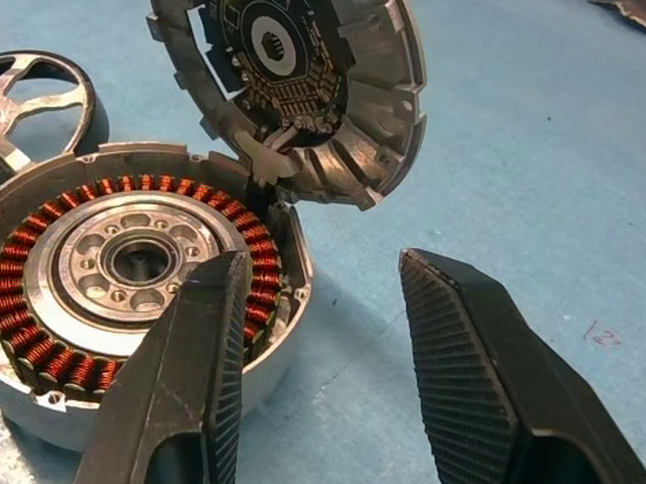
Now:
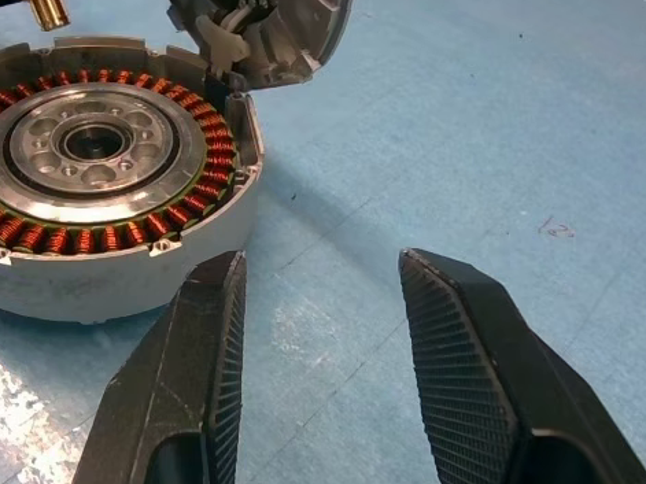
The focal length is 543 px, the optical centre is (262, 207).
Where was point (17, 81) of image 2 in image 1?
[62, 190]
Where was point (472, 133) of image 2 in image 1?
[508, 228]
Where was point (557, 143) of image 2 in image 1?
[595, 237]
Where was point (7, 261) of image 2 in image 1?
[61, 407]
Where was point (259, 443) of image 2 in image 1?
out of view
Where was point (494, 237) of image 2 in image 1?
hidden
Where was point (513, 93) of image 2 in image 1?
[547, 183]
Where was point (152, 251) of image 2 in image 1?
hidden
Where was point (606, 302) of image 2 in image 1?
out of view
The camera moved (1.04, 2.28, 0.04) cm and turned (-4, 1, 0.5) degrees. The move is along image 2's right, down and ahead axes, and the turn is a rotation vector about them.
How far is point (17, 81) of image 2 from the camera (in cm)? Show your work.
In image 1: (62, 190)
Lens distortion: small
With the camera's turn undone = (62, 190) rotated by (4, -1, -0.5) degrees = (50, 153)
Shift in y = 153 - 81 = 72 px
Pixels from centre = 153 - 207 = -54 px
Depth = (focal length * move down - pixels from centre * move ahead) / shift = (543 * 2.28 - (-54) * 0.04) / 72 = (1238.04 - (-2.16)) / 72 = 1240.2 / 72 = 17.2 cm
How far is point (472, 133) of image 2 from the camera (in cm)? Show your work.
In image 1: (508, 228)
Lens distortion: small
With the camera's turn undone = (508, 228) rotated by (4, -1, -0.5) degrees = (497, 188)
Shift in y = 188 - 133 = 55 px
Pixels from centre = 188 - 207 = -19 px
Depth = (focal length * move down - pixels from centre * move ahead) / shift = (543 * 2.28 - (-19) * 0.04) / 55 = (1238.04 - (-0.76)) / 55 = 1238.8 / 55 = 22.5 cm
